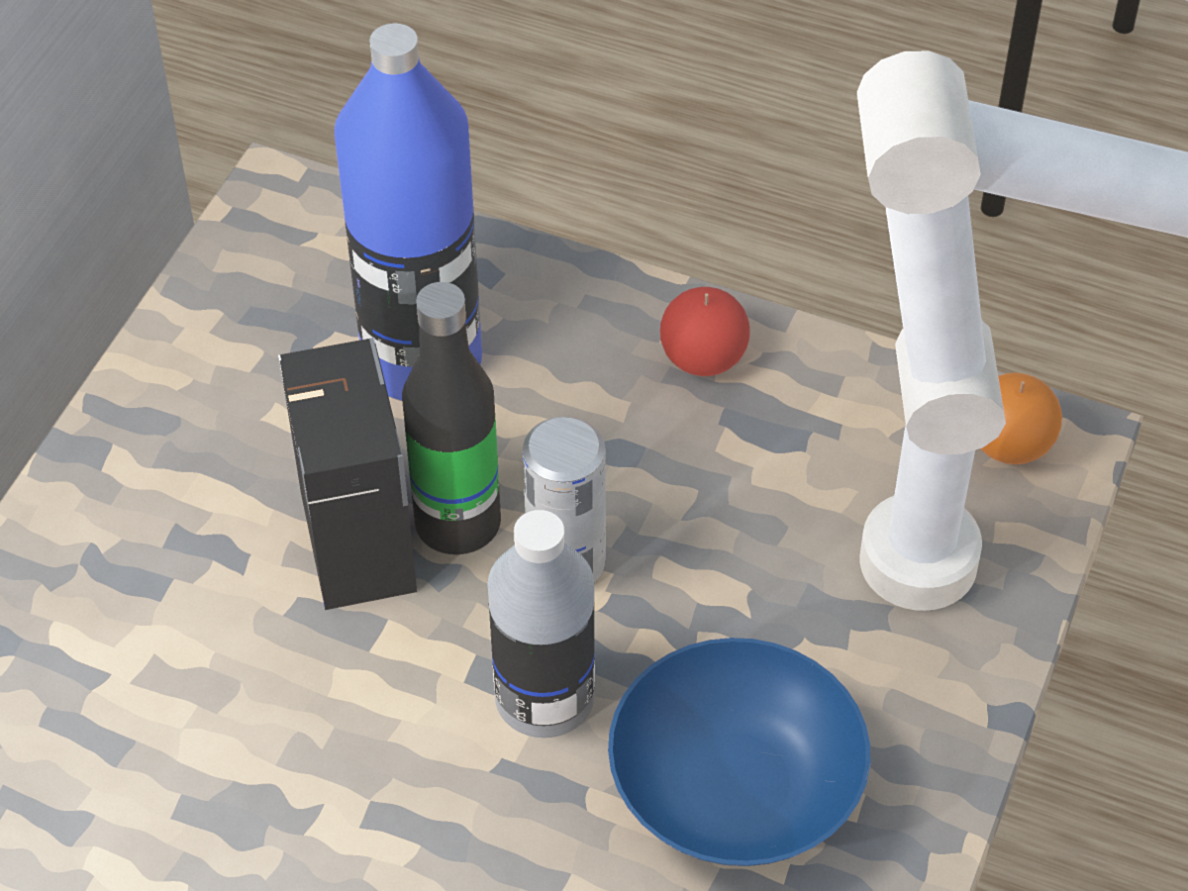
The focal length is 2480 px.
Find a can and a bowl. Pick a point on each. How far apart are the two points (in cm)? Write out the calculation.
Can: at (569, 482), depth ≈ 157.7 cm
Bowl: at (739, 751), depth ≈ 160.0 cm
Difference across the image ≈ 20.6 cm
Depth difference = 160.0 − 157.7 = 2.3 cm
Straight-line distance = √(difference across the image² + depth difference²) = √(20.6² + 2.3²) = 20.7 cm
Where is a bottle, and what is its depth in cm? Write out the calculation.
Location: (543, 630)
Edge pixels: (490, 623), (594, 623)
Apparent size = 594 − 490 = 104 px
True size ≈ 6.4 cm
Depth = focal length × true size ÷ apparent size = 2480 × 6.4 ÷ 104 = 152.6 cm
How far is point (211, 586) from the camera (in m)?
1.685
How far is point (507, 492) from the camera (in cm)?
173.3
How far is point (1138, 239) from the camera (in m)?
2.987
